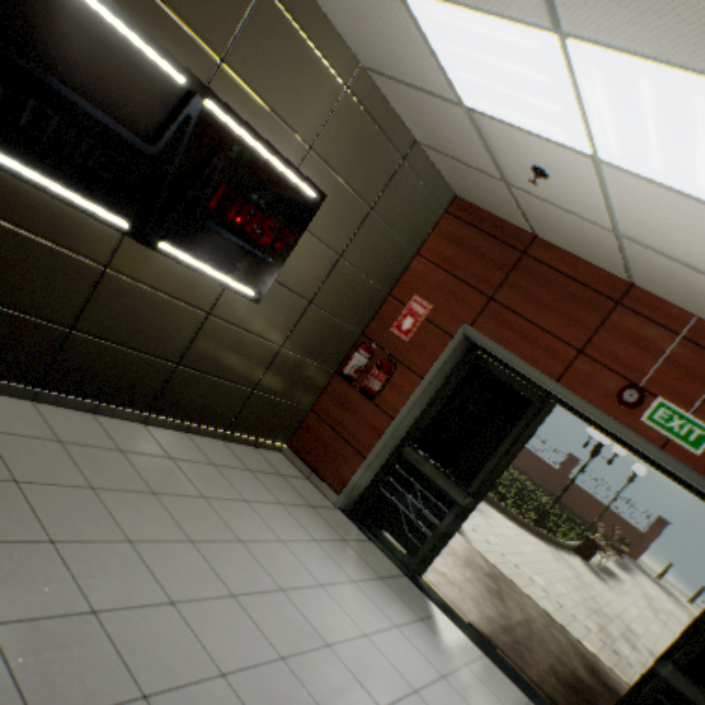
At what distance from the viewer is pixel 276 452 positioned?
6.51 meters

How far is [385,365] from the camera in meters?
6.06

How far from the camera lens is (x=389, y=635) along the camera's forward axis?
4234 mm

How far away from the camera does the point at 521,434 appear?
5.64 metres

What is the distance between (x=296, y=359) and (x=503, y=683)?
3.48m

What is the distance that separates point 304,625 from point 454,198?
451 cm

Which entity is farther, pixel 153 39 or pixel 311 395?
pixel 311 395

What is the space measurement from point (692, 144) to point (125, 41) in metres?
2.93

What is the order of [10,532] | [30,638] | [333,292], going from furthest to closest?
[333,292], [10,532], [30,638]

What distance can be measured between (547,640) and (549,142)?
519cm

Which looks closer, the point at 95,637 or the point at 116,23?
the point at 95,637

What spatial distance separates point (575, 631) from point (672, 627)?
28.5 feet

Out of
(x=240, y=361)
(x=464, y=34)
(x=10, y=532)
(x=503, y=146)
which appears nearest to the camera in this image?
(x=10, y=532)

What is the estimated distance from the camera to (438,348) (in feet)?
19.8

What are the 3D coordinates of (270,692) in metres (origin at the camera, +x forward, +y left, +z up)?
(2.86, 0.42, -1.77)

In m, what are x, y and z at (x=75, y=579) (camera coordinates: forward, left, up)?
(2.76, 1.37, -1.13)

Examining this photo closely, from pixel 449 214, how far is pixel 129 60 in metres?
3.63

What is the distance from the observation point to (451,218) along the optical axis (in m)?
6.36

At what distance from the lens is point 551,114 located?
3.50 m

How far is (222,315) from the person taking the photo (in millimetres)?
5016

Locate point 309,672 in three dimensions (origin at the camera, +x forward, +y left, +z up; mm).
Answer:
(3224, 248, -1858)

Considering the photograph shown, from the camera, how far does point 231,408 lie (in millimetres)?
5689

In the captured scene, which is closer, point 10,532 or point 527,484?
point 10,532
